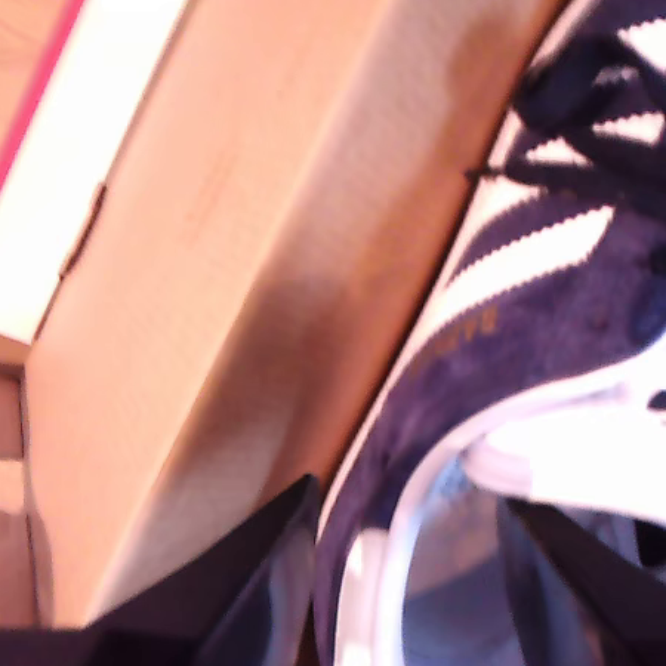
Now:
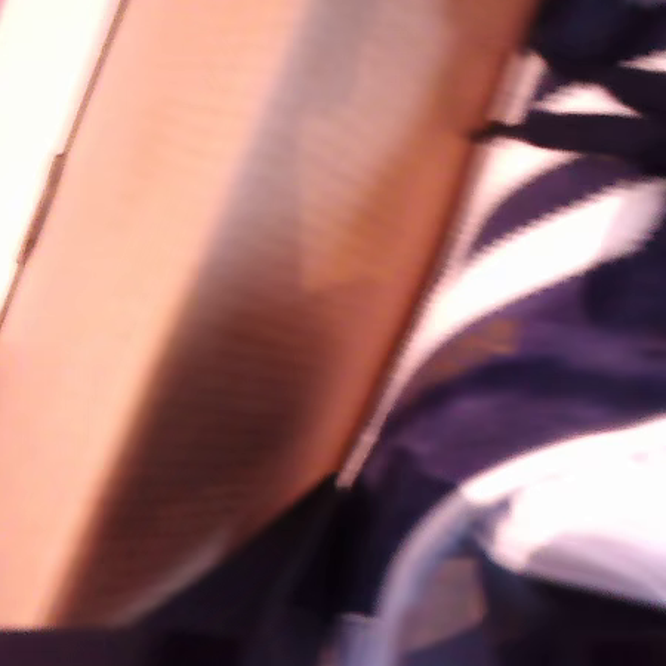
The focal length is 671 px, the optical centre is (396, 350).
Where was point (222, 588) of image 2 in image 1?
on the gripper
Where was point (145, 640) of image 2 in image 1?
on the gripper
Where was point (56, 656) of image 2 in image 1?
on the gripper
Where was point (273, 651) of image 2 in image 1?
on the gripper
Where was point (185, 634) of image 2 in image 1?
on the gripper
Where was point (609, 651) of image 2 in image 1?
on the gripper
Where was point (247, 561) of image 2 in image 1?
on the gripper
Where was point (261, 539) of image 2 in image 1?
on the gripper
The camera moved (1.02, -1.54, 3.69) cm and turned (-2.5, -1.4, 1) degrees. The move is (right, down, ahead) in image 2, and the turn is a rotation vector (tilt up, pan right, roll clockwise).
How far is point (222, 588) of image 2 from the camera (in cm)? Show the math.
Match in image 1: it moves with the camera, so can't triangulate
Estimated depth: about 8.8 cm
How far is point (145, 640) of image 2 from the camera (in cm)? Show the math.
Match in image 1: it moves with the camera, so can't triangulate
Estimated depth: about 5.7 cm
